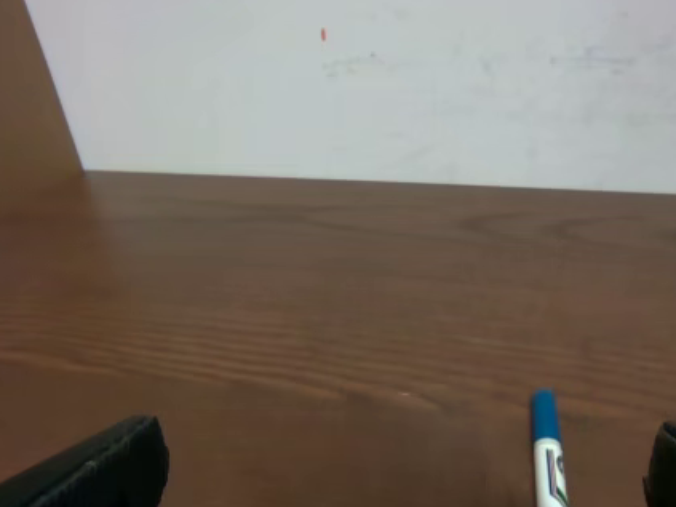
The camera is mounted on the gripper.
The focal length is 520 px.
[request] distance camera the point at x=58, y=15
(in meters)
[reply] It's about 0.671 meters away.
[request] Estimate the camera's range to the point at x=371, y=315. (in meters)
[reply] It's roughly 0.406 meters from the lens.
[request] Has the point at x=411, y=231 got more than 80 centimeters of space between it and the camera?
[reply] no
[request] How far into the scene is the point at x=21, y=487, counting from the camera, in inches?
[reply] Somewhere near 2.8 inches.
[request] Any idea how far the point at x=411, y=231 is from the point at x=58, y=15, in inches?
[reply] About 20.0 inches apart.
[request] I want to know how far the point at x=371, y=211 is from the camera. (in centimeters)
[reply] The camera is 56.9 centimeters from the point at x=371, y=211.
